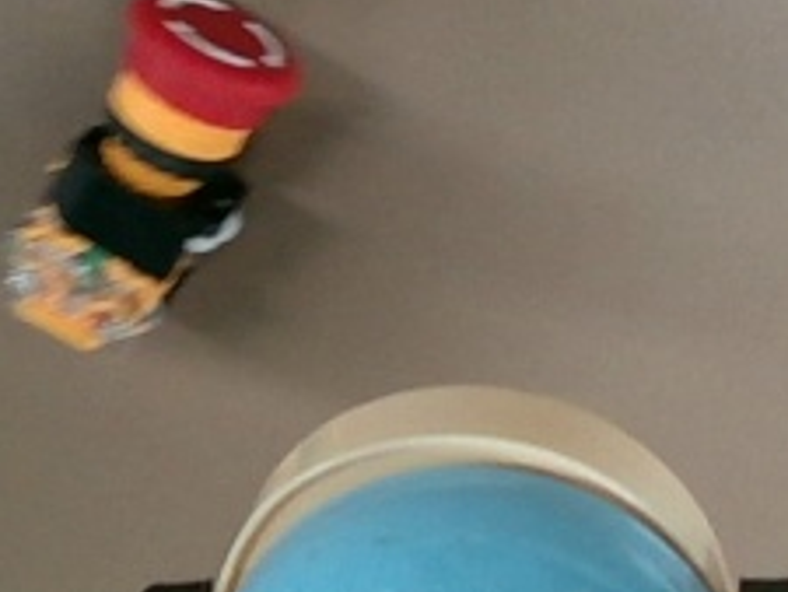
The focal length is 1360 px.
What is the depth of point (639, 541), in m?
0.134
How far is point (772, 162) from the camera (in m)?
0.306
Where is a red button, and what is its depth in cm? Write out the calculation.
Location: (208, 54)
Endpoints: (128, 18), (288, 97)
Span in pixels = sqrt((288 - 128)^2 + (97 - 18)^2) = 178 px
True span ≈ 3.6 cm
Depth = focal length * true span / span in pixels = 1360 * 3.6 / 178 = 27.5 cm
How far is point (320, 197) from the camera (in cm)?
31.1
